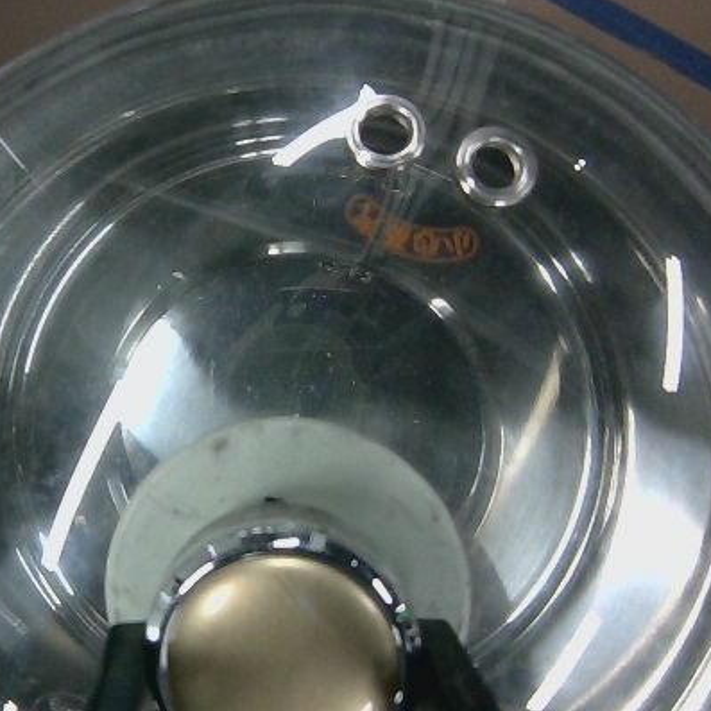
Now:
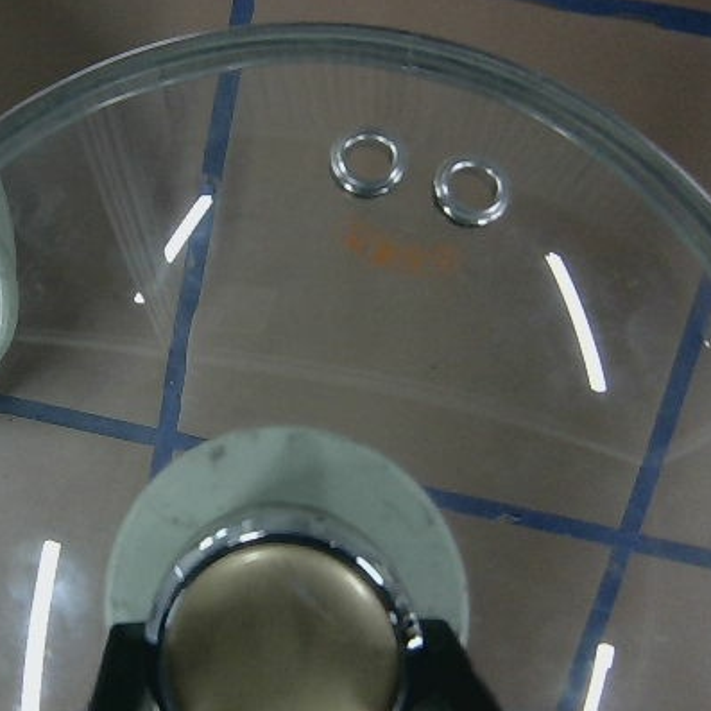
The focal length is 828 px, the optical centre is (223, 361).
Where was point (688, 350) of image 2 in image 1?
out of view
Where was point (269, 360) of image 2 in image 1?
out of view
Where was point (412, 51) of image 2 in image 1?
moved
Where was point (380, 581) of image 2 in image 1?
moved
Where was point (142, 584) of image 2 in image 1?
moved
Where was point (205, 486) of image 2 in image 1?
moved
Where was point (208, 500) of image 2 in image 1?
moved
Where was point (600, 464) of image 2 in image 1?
out of view
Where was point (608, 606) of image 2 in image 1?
out of view
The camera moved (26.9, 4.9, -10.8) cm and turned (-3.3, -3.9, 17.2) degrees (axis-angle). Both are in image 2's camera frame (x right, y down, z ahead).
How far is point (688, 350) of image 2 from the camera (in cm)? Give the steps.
In image 1: out of view, so can't triangulate
Depth by eye ~ 35.5 cm
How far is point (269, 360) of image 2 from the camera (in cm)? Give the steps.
In image 1: out of view, so can't triangulate
Depth by eye ~ 38.4 cm
